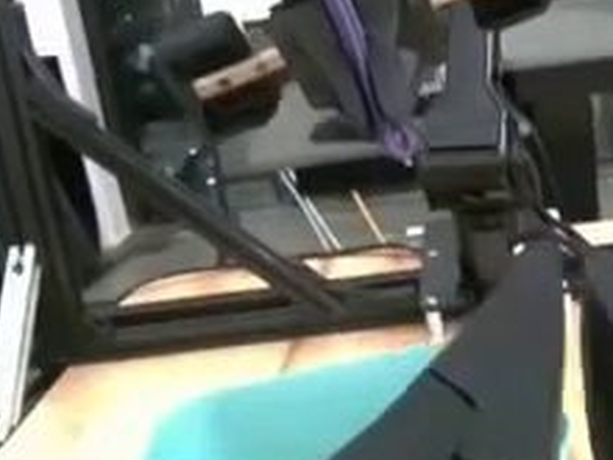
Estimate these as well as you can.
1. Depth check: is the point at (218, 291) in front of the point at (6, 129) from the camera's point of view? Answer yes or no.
No.
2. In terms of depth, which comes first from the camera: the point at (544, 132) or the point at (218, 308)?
The point at (218, 308).
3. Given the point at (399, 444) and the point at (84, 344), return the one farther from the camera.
The point at (84, 344).
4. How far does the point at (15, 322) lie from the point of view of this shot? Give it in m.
~0.75 metres.
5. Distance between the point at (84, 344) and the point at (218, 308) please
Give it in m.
~0.11 metres.
